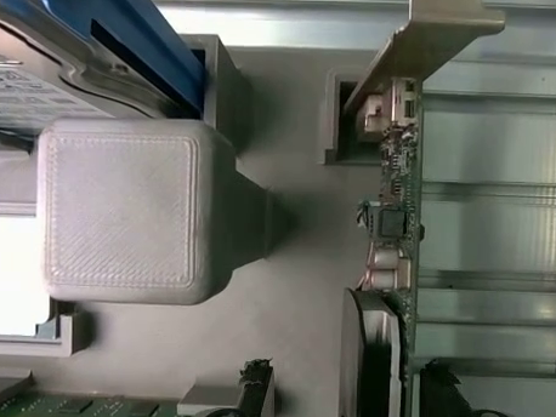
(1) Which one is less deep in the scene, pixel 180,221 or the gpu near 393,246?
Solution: Going with pixel 180,221.
